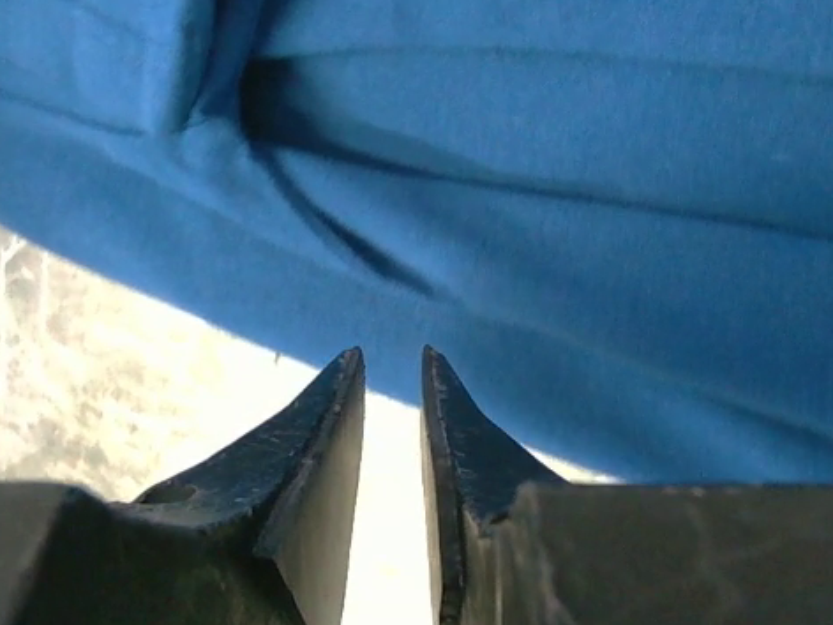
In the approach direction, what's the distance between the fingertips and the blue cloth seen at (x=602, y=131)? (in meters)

The blue cloth seen at (x=602, y=131) is 0.036 meters ahead.

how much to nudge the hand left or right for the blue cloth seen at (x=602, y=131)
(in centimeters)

Looks like 4.4 centimeters right.

